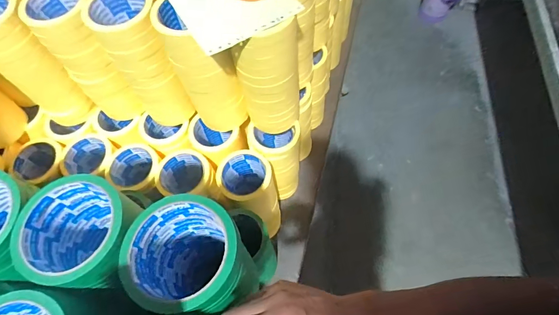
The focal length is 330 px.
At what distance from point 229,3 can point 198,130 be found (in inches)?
11.05

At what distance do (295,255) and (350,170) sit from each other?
0.89 m

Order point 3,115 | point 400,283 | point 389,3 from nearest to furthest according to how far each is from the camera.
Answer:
point 3,115
point 400,283
point 389,3

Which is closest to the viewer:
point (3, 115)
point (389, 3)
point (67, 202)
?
point (67, 202)

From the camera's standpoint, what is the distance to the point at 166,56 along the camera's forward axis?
0.49 m

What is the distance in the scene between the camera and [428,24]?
169.9cm

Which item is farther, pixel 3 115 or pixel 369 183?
pixel 369 183

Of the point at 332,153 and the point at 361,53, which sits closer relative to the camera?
the point at 332,153

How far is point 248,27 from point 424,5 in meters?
1.73

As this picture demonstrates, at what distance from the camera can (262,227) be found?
519 millimetres

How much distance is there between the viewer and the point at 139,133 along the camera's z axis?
25.31 inches

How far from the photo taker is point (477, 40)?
1.83 m

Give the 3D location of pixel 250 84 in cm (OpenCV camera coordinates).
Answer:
(-4.6, -11.5, 52.2)

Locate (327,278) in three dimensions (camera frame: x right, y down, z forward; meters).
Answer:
(0.193, 0.487, 1.347)

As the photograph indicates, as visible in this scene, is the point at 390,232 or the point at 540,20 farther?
the point at 390,232

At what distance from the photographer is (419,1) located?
1832 mm

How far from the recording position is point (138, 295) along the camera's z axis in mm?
253

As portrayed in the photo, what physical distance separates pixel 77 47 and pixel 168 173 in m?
0.25

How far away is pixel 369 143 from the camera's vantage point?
5.452ft

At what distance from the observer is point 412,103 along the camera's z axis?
166.6 cm

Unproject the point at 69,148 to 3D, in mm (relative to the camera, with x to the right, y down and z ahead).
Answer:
(-400, -17, 635)

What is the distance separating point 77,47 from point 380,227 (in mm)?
1381

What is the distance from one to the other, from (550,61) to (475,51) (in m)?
0.76
